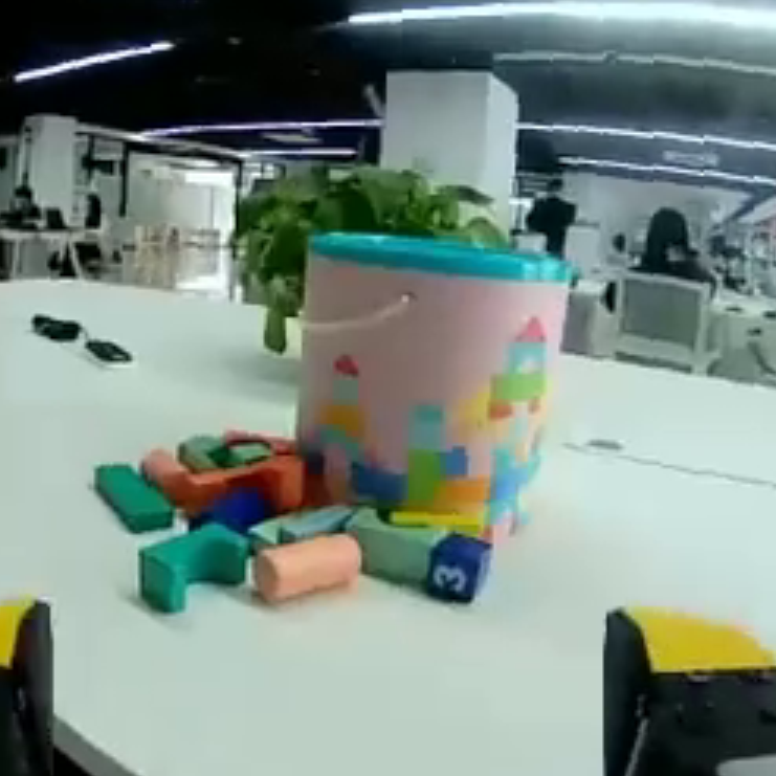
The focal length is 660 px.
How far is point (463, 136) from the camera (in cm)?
550.4
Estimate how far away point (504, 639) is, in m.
0.317
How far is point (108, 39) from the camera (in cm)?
505.5
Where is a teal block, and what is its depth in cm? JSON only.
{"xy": [136, 501], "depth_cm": 43.7}
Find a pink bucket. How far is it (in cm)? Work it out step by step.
Pixel: (428, 337)
Edge pixels: (403, 506), (443, 242)
Apparent span = sqrt((443 - 403)^2 + (506 - 242)^2) = 267 px
True span: about 17.4 cm
Depth = focal length * true span / apparent span = 660 * 17.4 / 267 = 43.0 cm
